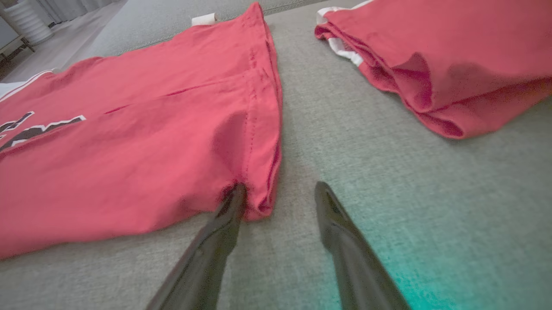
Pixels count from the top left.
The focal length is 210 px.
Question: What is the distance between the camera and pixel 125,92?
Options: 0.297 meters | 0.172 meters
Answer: 0.172 meters

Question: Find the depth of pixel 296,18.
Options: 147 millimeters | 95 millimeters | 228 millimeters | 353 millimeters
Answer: 228 millimeters

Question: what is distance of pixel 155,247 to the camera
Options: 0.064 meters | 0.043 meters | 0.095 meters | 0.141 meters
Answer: 0.095 meters

